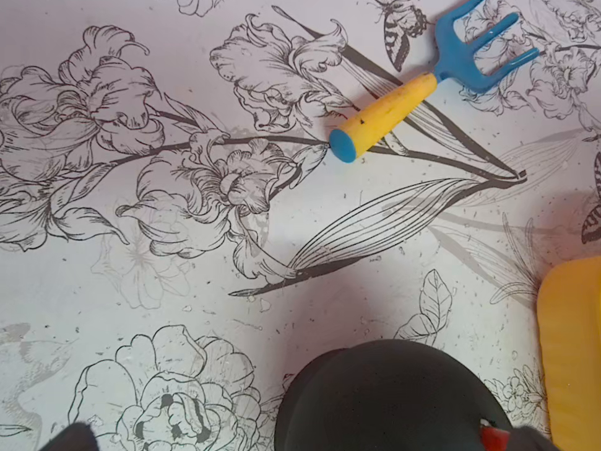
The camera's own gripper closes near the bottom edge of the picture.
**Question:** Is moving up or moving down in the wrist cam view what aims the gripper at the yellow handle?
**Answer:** up

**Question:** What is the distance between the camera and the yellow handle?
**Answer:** 296 mm

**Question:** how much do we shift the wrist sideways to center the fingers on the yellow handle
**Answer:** right: 54 mm

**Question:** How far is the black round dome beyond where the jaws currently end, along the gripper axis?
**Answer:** 64 mm

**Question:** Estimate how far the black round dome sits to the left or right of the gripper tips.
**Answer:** right: 35 mm

